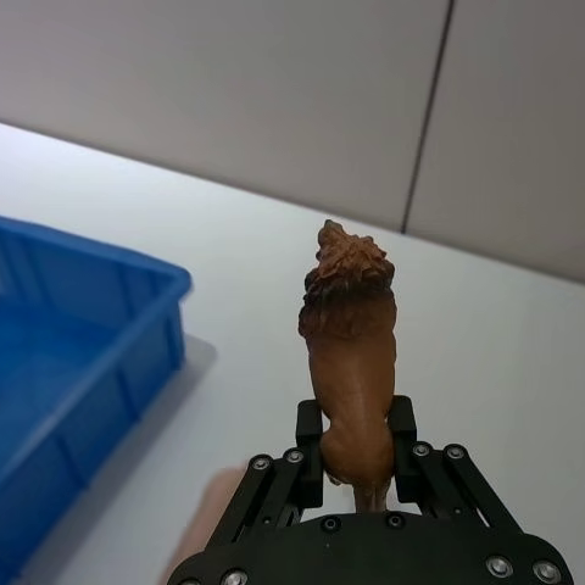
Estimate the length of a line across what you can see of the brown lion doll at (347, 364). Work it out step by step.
Actual size ≈ 3.0 cm
Opposite edges: (308, 364), (394, 366)
Size in pixels = √((394 − 308)² + (366 − 364)²) = 86 px
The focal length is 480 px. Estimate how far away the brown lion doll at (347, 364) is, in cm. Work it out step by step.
Distance from the camera = focal length × actual size / size in pixels = 480 × 3.0 / 86 = 16.7 cm
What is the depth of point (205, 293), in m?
0.399
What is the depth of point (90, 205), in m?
0.485
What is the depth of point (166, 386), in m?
0.319
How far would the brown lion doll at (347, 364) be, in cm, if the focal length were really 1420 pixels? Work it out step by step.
Distance from the camera = focal length × actual size / size in pixels = 1420 × 3.0 / 86 = 49.5 cm
